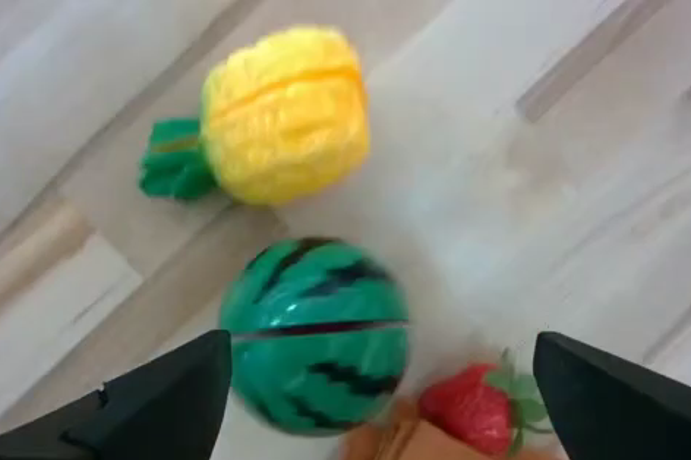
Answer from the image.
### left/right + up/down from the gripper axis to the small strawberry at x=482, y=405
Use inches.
right 1.6 in, down 1.9 in

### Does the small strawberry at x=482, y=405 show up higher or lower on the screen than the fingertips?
lower

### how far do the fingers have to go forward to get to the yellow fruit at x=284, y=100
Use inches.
approx. 1.7 in

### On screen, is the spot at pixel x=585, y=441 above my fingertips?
no

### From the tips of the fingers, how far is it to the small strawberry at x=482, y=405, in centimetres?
approx. 7.6 cm

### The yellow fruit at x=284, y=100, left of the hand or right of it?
left

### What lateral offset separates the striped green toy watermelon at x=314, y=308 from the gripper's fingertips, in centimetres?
left 1.8 cm

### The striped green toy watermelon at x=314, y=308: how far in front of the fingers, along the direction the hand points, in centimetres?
approx. 2.4 cm

